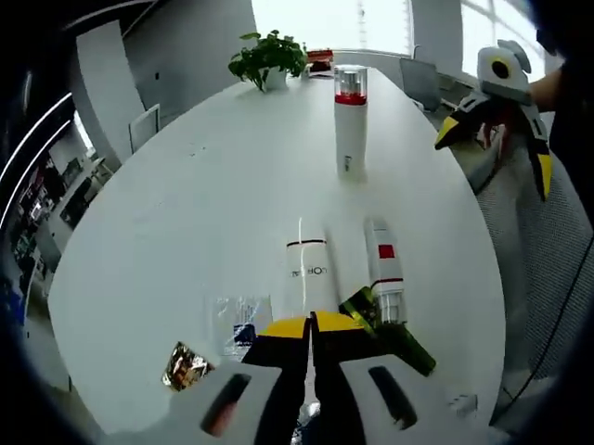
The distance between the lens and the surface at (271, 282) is 20 centimeters.
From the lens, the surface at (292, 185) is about 30 centimeters away.
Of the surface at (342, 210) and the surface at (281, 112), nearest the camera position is the surface at (342, 210).
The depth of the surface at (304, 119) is 47 centimeters.
